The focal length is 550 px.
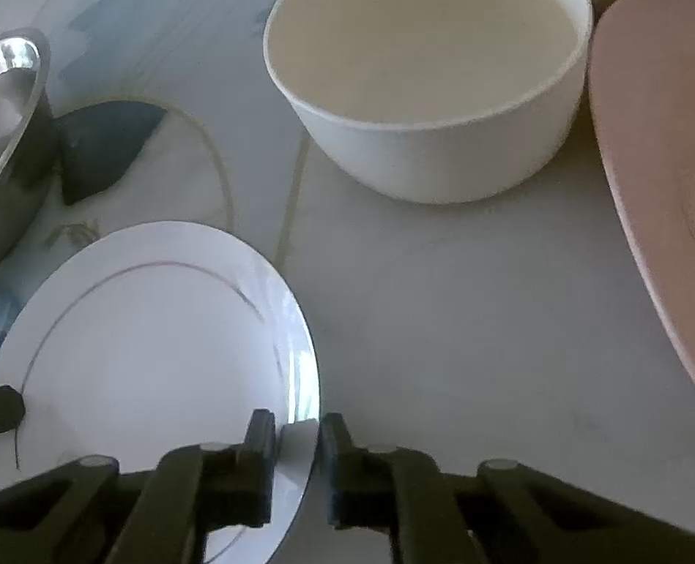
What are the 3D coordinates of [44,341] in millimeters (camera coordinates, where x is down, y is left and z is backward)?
(24, 121, -194)

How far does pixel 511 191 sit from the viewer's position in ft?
0.64

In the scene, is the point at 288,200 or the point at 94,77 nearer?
the point at 288,200

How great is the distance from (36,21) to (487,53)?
397 mm

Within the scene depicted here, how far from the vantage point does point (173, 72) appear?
281mm

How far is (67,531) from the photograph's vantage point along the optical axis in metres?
0.06

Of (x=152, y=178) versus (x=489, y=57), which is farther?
(x=152, y=178)

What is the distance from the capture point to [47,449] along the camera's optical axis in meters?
0.18

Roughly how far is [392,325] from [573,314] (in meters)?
0.06

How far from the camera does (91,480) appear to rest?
76 mm

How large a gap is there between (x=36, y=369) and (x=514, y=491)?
7.40 inches

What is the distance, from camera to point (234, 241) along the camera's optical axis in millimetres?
177

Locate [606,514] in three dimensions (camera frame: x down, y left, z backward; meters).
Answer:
(0.034, -0.039, -0.069)

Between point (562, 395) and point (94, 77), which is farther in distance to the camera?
point (94, 77)

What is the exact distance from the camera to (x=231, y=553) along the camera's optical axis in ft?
0.46

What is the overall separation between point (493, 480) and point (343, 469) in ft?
0.09

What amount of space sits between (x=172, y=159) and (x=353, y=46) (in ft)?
0.34

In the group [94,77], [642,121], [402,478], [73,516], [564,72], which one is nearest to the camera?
[73,516]

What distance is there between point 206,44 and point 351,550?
0.27m

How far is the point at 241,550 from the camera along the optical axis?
13.8 cm

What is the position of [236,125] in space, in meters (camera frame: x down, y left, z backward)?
(-0.074, 0.052, -0.247)

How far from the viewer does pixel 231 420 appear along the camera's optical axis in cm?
16.4

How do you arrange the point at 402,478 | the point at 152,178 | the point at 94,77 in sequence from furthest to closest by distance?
the point at 94,77 → the point at 152,178 → the point at 402,478
